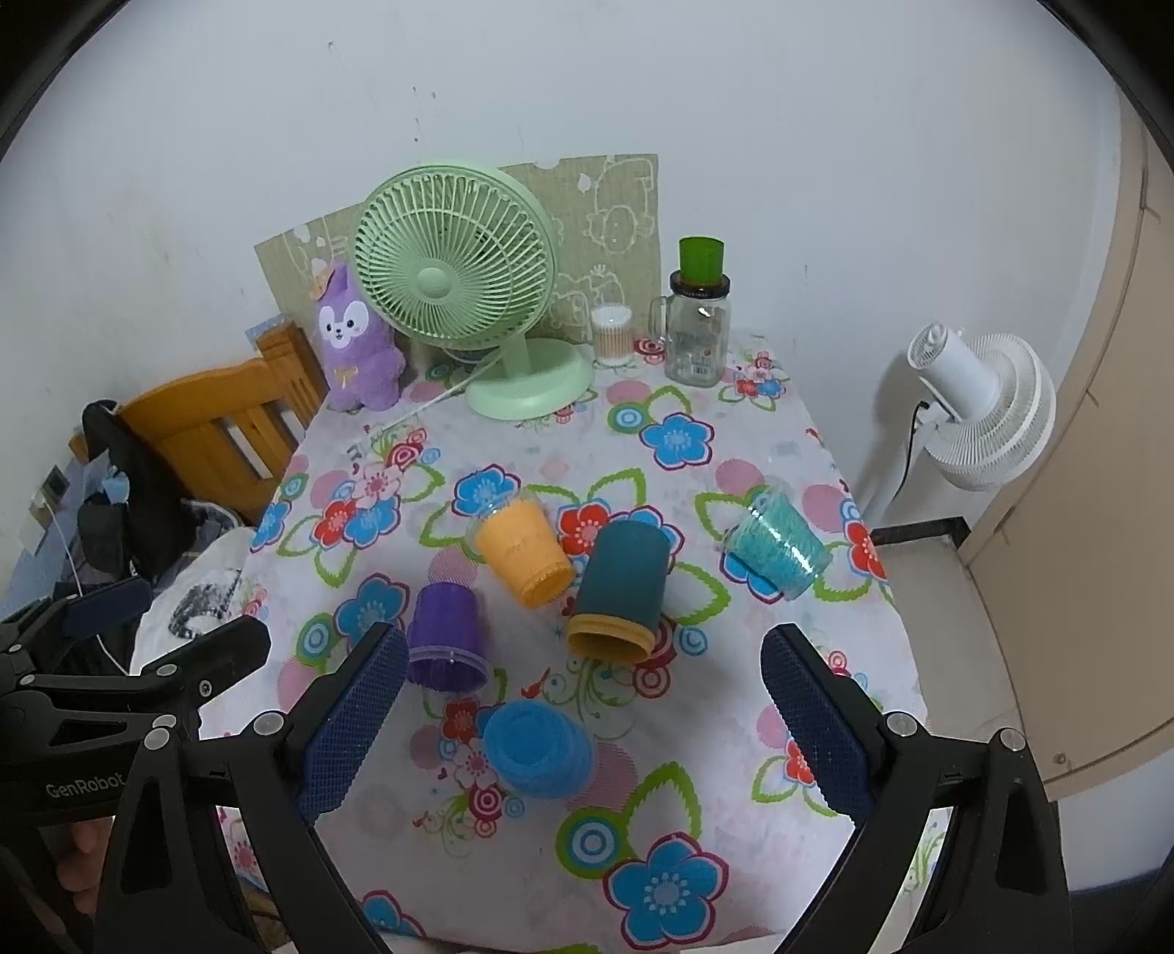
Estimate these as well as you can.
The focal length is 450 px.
**Question:** Scanning the photo from top to bottom, which of the green cap at pixel 701,262 or the purple cup at pixel 447,635 would you reach last?
A) the purple cup
B) the green cap
**Answer:** A) the purple cup

**Question:** To wedge a folded napkin into the gap between the green cap at pixel 701,262 and the green fan, which side of the green cap at pixel 701,262 should it go against, from the camera's view: right or left?
A) right
B) left
**Answer:** B) left

**Question:** If the robot collected items in top-down order as shown in the photo, which of the green fan or the orange cup at pixel 525,547 would be collected later?
A) the orange cup
B) the green fan
**Answer:** A) the orange cup

**Question:** If the gripper drifted off the green fan and ended up over the green cap at pixel 701,262, which way did it drift, right or left?
A) left
B) right
**Answer:** B) right

**Question:** Which would a tape measure from the camera show a smaller reading for, the blue cup at pixel 539,748 or the orange cup at pixel 525,547?
A) the blue cup
B) the orange cup
**Answer:** A) the blue cup

**Question:** If the lens is focused on the green cap at pixel 701,262, should I tell the photographer to turn the focus farther or nearer to sharpen the purple cup at pixel 447,635?
A) farther
B) nearer
**Answer:** B) nearer

